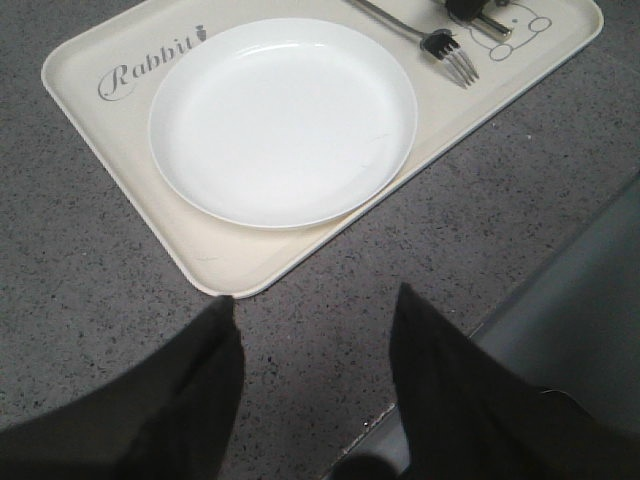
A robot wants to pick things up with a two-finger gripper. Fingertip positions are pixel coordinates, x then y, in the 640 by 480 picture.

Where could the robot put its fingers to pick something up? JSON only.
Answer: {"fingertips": [[418, 67], [467, 45]]}

